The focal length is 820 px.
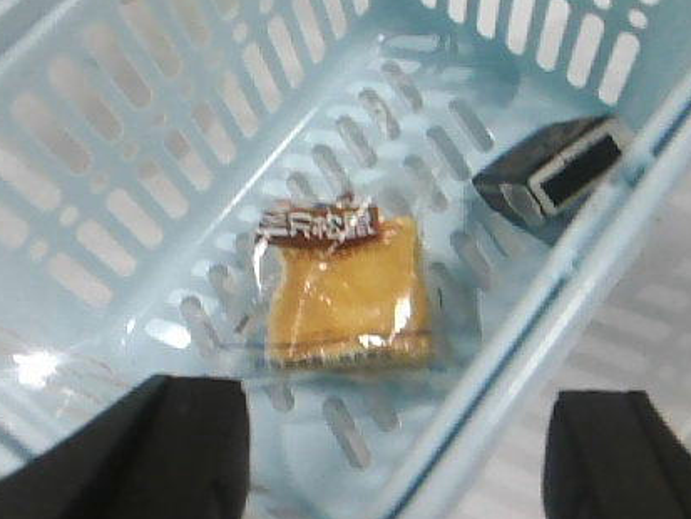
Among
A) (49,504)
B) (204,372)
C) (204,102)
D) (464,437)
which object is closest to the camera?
(49,504)

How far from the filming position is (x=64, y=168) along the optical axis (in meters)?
0.343

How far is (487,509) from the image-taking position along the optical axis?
0.381m

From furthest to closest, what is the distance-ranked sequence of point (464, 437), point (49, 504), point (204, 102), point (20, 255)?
1. point (204, 102)
2. point (20, 255)
3. point (464, 437)
4. point (49, 504)

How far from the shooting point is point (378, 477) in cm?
38.5

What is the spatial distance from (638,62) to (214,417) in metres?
0.327

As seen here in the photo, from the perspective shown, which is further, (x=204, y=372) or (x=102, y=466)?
(x=204, y=372)

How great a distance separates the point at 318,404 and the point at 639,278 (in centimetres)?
17.4

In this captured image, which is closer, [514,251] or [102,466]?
[102,466]

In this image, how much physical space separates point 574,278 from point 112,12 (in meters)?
0.205

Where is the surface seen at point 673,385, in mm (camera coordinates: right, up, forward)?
(159, -61, 390)

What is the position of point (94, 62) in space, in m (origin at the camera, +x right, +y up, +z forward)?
(-0.096, 0.076, 0.326)

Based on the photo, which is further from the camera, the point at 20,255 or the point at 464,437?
the point at 20,255

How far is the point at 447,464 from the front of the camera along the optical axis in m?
0.211

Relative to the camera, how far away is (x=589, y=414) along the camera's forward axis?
105 mm

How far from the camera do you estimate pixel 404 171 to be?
1.448 feet

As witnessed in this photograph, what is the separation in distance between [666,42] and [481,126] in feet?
0.386

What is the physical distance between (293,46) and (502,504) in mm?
250

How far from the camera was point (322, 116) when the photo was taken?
0.462 meters

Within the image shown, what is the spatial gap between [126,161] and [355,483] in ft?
0.589

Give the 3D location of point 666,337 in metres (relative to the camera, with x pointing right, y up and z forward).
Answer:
(0.159, -0.039, 0.398)

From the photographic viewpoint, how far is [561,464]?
10.6cm

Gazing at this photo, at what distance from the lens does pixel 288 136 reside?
1.495 ft
